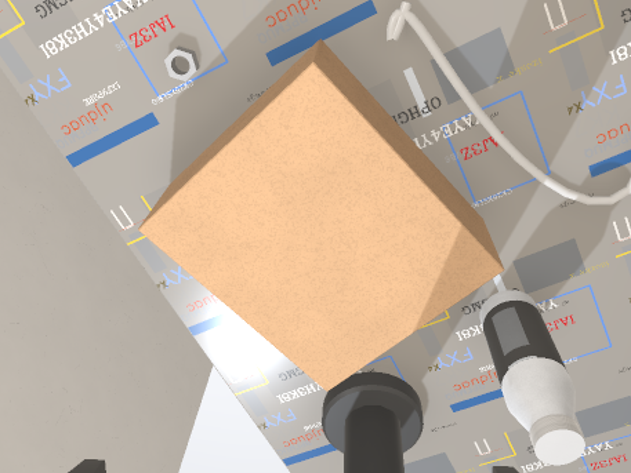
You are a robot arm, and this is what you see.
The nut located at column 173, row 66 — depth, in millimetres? 414mm
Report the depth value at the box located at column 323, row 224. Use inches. 15.1in
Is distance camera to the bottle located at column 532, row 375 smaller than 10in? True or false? false
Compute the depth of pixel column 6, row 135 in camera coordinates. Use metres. 0.948m
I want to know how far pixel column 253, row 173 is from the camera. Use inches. 14.6in
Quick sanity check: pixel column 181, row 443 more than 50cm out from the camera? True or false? true
